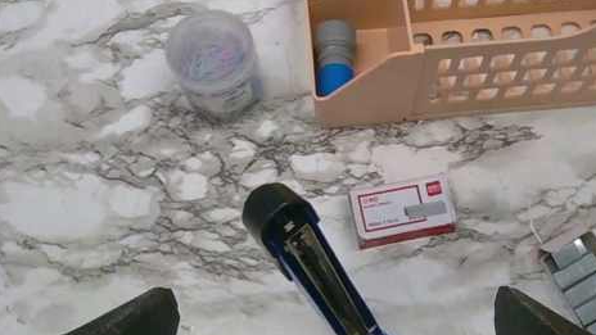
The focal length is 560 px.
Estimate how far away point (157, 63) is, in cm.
42.6
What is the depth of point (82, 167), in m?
0.400
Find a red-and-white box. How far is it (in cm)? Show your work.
Pixel: (402, 211)
Opposite edges: (355, 220), (450, 201)
Size in pixels = √((450 - 355)² + (220 - 201)²) = 97 px
Actual size ≈ 6.7 cm
Distance from the camera = focal length × actual size / size in pixels = 560 × 6.7 / 97 = 38.7 cm
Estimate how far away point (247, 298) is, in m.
0.376
